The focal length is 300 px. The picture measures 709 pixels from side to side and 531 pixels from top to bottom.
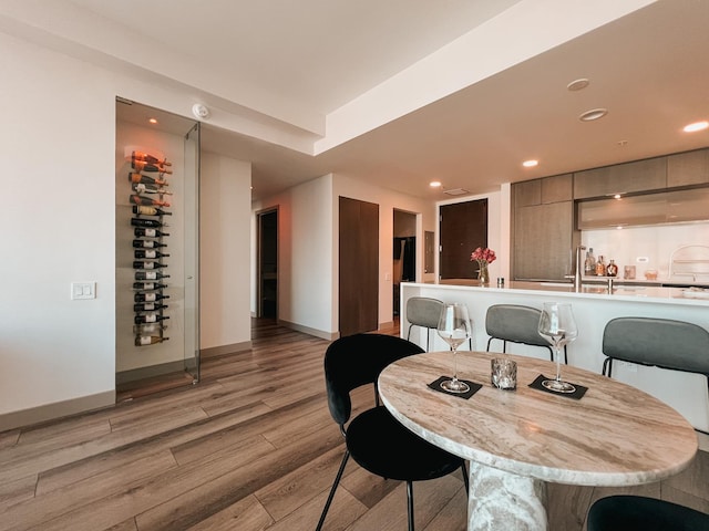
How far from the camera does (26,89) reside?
2.20 m

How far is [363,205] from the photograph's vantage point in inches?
204

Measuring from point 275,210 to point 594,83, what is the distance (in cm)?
505

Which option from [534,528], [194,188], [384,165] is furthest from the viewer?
[384,165]

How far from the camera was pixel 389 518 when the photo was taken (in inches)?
56.9

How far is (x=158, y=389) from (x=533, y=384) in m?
3.19

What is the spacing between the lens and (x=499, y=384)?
3.52 feet

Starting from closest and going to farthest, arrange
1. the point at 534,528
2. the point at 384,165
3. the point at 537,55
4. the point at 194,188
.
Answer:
the point at 534,528 → the point at 537,55 → the point at 194,188 → the point at 384,165

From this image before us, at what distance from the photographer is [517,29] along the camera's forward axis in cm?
205

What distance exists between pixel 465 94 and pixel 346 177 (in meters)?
2.67

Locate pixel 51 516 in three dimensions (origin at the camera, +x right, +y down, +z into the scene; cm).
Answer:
(-147, 121, 145)

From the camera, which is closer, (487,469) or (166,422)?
(487,469)

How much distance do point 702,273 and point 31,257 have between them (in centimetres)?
683

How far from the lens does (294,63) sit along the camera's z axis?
2.72 m

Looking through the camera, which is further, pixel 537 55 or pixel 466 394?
pixel 537 55

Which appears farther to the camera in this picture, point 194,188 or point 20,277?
point 194,188

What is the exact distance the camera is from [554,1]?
1883mm

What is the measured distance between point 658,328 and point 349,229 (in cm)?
378

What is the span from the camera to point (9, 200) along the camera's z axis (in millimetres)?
2145

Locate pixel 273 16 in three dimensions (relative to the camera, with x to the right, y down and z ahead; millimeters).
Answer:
(-598, -1835, 2207)

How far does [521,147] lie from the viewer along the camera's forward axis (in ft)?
11.6

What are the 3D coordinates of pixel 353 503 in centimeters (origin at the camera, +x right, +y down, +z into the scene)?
(0, 122, 154)

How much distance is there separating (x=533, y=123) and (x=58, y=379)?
15.3 ft
